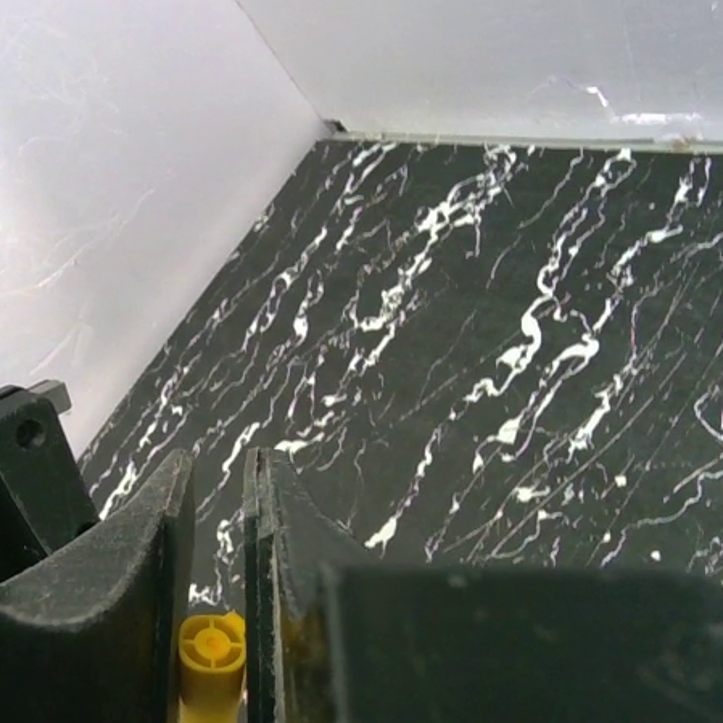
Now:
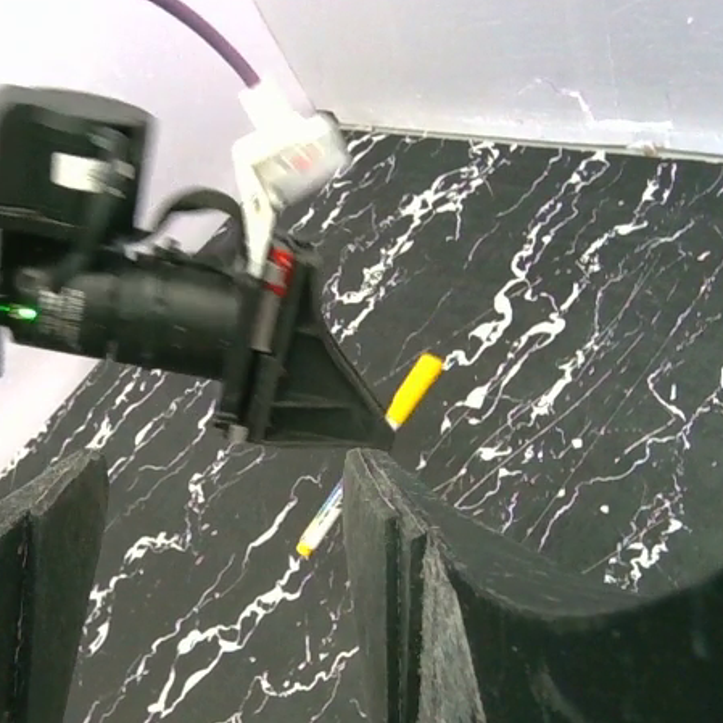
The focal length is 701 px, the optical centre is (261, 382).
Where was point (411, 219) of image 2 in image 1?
[428, 235]
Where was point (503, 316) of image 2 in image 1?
[531, 339]
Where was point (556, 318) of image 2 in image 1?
[589, 339]
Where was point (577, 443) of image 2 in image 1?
[620, 481]
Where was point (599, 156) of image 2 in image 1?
[625, 155]
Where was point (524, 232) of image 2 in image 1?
[548, 244]
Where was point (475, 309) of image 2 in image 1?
[502, 332]
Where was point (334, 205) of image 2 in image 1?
[347, 223]
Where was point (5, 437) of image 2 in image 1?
hidden
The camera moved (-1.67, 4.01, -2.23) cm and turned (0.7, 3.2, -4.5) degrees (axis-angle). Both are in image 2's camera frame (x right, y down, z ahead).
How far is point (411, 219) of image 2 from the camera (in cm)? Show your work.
Same point in image 1: (428, 235)
Lens distortion: small
Without the rotation = (428, 235) rotated by (-0.7, -3.2, 4.5) degrees = (397, 257)
Disparity in y = 257 - 219 = 38 px
Pixels from centre = 257 - 382 = -125 px
Depth = (focal length · move down - pixels from centre · move ahead) / disparity = (701 · 4.01 - (-125) · (-2.23)) / 38 = (2811.01 - 278.75) / 38 = 2532.26 / 38 = 66.6 cm
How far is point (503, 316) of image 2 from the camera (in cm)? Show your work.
Same point in image 1: (531, 339)
Lens distortion: small
Without the rotation = (531, 339) rotated by (-0.7, -3.2, 4.5) degrees = (489, 368)
Disparity in y = 368 - 316 = 52 px
Pixels from centre = 368 - 382 = -14 px
Depth = (focal length · move down - pixels from centre · move ahead) / disparity = (701 · 4.01 - (-14) · (-2.23)) / 52 = (2811.01 - 31.22) / 52 = 2779.79 / 52 = 53.5 cm
